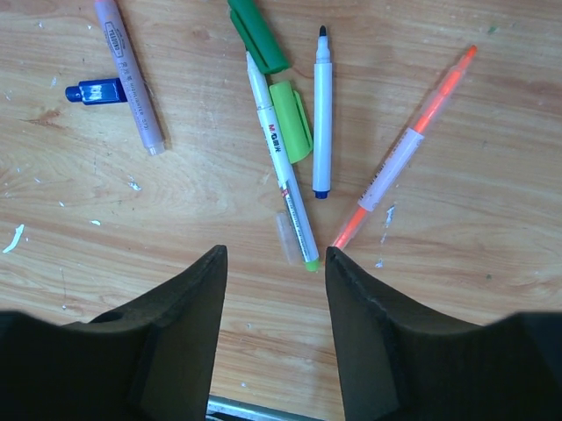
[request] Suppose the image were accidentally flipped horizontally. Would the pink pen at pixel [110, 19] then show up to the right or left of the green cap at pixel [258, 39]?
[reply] right
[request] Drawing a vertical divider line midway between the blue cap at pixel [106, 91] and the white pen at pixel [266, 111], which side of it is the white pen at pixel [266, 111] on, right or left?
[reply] right
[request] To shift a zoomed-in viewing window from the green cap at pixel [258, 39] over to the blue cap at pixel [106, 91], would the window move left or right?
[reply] left
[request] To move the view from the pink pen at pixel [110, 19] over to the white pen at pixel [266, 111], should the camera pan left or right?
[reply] right
